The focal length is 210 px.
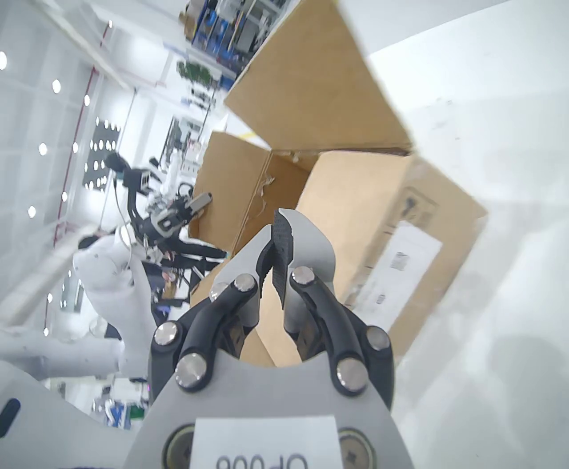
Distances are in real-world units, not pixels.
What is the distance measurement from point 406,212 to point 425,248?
5.1 centimetres

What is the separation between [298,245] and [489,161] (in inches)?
11.22

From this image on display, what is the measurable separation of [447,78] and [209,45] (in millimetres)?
6217

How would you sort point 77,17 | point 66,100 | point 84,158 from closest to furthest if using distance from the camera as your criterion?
point 77,17, point 66,100, point 84,158

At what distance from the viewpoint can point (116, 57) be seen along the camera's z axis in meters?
5.28

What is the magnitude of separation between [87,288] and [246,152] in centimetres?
39.7

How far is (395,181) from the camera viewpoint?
0.16m

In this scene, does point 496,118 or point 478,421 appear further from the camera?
point 496,118

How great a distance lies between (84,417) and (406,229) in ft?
2.08

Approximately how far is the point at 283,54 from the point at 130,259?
426 mm

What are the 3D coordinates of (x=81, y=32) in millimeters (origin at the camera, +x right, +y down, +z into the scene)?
(-4177, -4200, 4029)

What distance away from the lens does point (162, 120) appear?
6274 millimetres

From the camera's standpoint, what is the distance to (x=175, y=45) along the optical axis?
4.57 m

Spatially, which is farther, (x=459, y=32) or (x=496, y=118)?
(x=459, y=32)

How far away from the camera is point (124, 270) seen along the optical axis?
405 millimetres

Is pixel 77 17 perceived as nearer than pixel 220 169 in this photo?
No

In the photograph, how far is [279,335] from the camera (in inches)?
8.74

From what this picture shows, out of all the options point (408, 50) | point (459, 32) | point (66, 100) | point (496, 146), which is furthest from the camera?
point (66, 100)

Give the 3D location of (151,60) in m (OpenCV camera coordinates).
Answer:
(-3.337, -4.488, 5.409)

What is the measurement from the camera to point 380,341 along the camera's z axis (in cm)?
6.7

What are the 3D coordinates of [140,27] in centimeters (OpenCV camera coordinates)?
(-291.7, -433.4, 422.7)

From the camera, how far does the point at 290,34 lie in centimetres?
13.3

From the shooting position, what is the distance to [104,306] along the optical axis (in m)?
0.40
